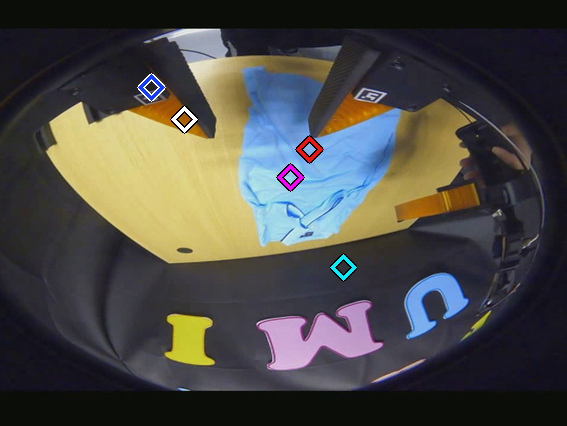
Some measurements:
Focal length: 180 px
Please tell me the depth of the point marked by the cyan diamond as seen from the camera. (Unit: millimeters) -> 641 mm.
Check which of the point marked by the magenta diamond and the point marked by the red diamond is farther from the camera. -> The point marked by the magenta diamond.
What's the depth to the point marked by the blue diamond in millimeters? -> 42 mm.
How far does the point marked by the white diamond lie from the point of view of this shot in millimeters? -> 92 mm.
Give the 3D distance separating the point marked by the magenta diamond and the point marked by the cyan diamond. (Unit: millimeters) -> 496 mm.
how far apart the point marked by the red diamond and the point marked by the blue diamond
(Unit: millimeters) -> 270 mm.
